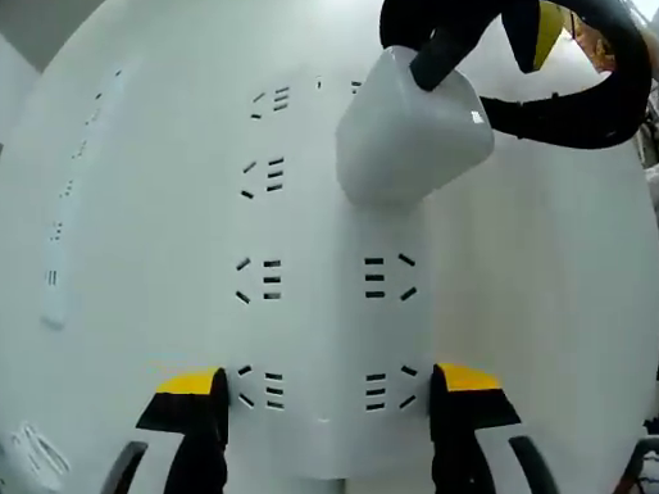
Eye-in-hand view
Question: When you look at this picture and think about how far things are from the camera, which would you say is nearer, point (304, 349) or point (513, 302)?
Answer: point (304, 349)

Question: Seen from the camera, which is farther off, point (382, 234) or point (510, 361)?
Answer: point (510, 361)

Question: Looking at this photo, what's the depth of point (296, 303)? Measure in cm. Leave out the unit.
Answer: 9.0

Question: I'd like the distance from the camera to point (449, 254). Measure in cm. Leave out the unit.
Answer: 13.1

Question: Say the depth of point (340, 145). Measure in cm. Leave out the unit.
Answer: 9.2

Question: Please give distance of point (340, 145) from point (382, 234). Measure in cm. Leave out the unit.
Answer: 3.5

